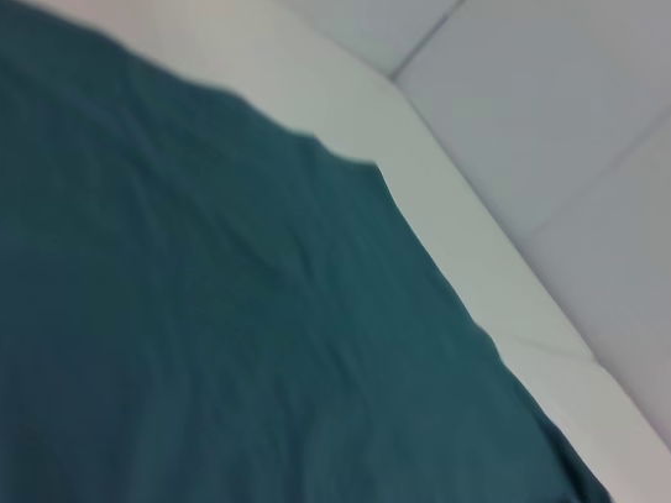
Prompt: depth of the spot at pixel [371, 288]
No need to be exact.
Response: ~60 cm

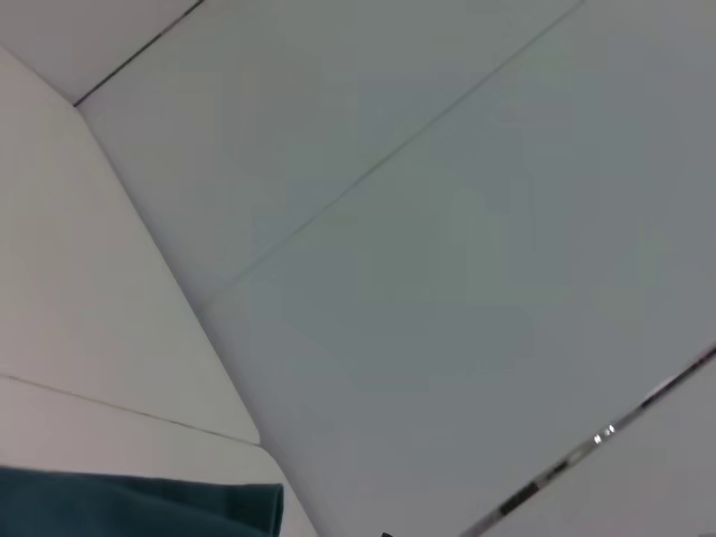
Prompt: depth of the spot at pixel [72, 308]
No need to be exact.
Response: ~54 cm

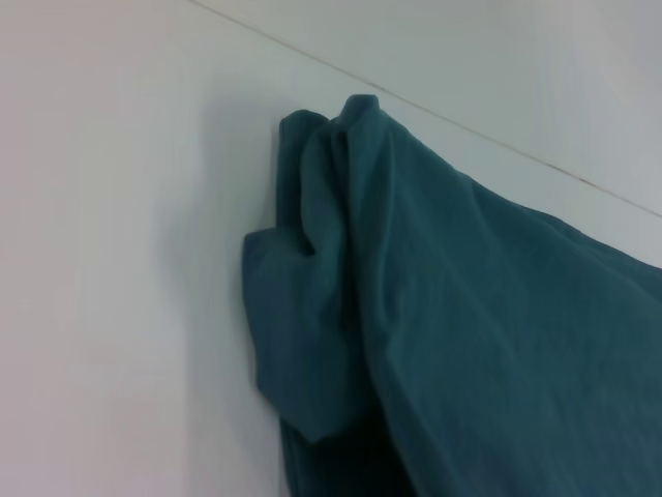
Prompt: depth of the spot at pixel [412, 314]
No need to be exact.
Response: ~22 cm

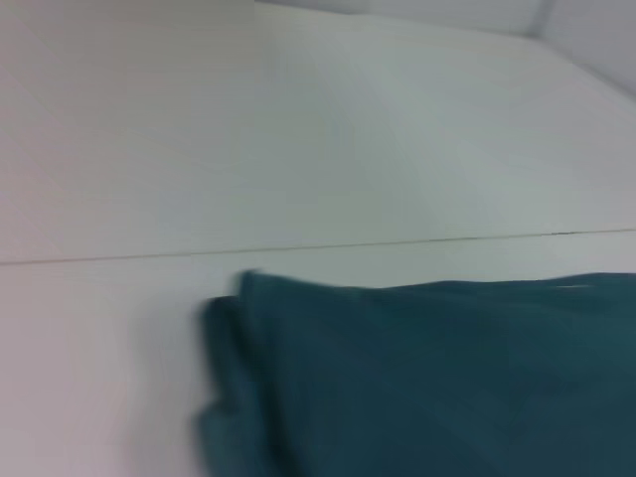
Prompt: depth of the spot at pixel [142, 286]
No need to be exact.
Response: ~35 cm

